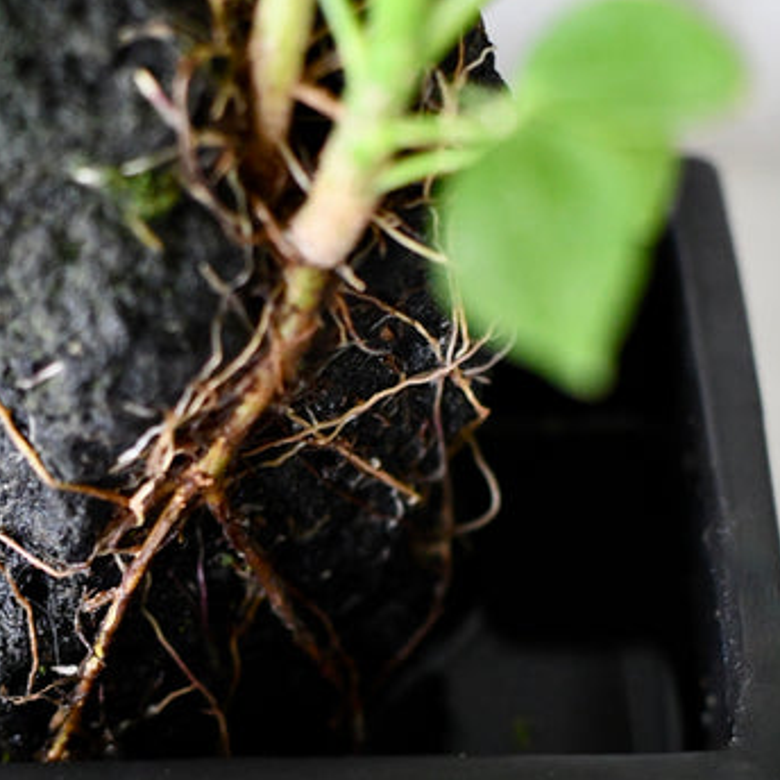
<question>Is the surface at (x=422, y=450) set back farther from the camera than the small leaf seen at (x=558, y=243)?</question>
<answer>yes</answer>
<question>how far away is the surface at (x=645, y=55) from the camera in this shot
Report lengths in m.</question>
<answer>~0.311 m</answer>
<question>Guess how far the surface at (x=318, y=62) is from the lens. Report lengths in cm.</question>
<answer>~40.7 cm</answer>
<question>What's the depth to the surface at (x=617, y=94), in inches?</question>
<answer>~12.2 in</answer>
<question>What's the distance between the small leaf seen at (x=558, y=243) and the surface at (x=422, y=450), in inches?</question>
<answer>~7.2 in</answer>
